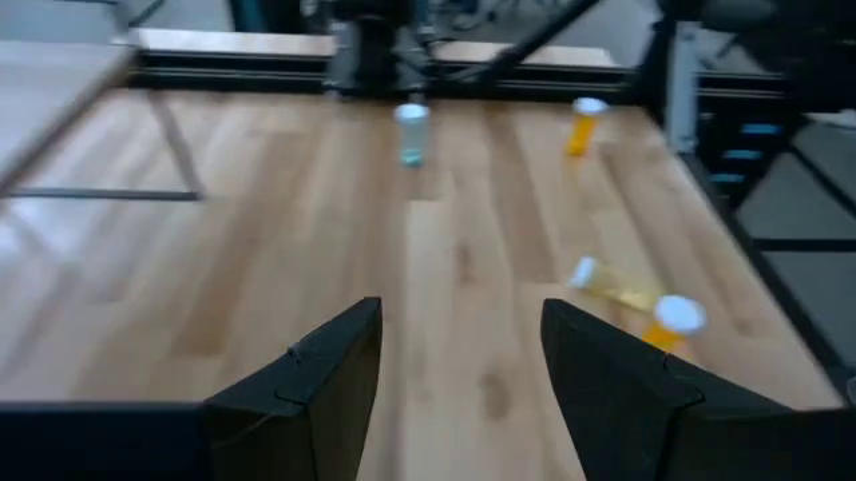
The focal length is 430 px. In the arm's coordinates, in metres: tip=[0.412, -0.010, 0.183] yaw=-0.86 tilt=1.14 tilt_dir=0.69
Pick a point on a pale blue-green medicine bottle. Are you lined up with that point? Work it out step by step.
Pale blue-green medicine bottle: pixel (411, 112)
Going straight down, the gripper lands: below the image
Error right in the image ≈ -0.025 m
Error up in the image ≈ 0.338 m
Image right, in the arm's axes = (cos(yaw), sin(yaw)) = (cos(-0.86), sin(-0.86)) = (0.652, -0.758)
Image up, in the arm's axes = (-sin(yaw), cos(yaw)) = (0.758, 0.652)
Move = error right × image right + error up × image up = -0.025 × (0.652, -0.758) + 0.338 × (0.758, 0.652) = (0.240, 0.239) m
Target = tip + move = (0.412, -0.010) + (0.240, 0.239) = (0.652, 0.229) m
Distance to move = √(0.240² + 0.239²) = 0.339 m
Lined up (within 0.02 m)? 0.339 ≥ 0.02, so no
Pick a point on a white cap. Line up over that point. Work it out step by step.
White cap: pixel (678, 313)
Going straight down, the gripper lands: below the image
Error right in the image ≈ 0.157 m
Error up in the image ≈ 0.102 m
Image right, in the arm's axes = (cos(yaw), sin(yaw)) = (cos(-0.86), sin(-0.86)) = (0.652, -0.758)
Image up, in the arm's axes = (-sin(yaw), cos(yaw)) = (0.758, 0.652)
Move = error right × image right + error up × image up = 0.157 × (0.652, -0.758) + 0.102 × (0.758, 0.652) = (0.180, -0.053) m
Target = tip + move = (0.412, -0.010) + (0.180, -0.053) = (0.592, -0.063) m
Distance to move = √(0.180² + (-0.053)²) = 0.188 m
Lined up before the move (within 0.02 m)? 0.188 ≥ 0.02, so no
